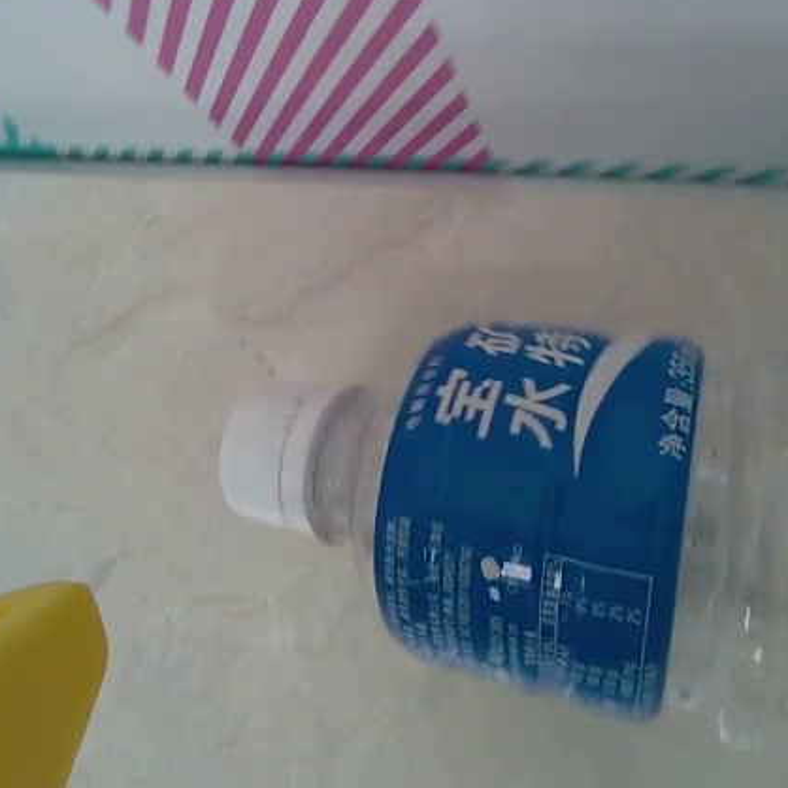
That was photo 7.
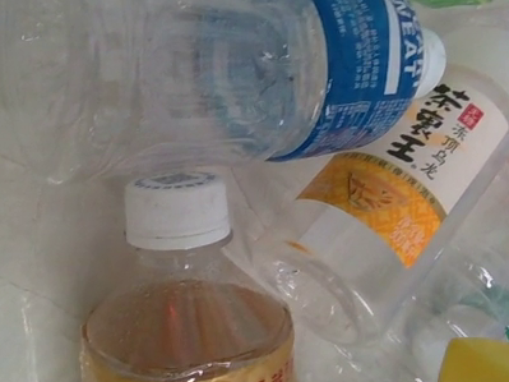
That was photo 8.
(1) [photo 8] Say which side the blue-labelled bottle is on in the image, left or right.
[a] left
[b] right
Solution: a
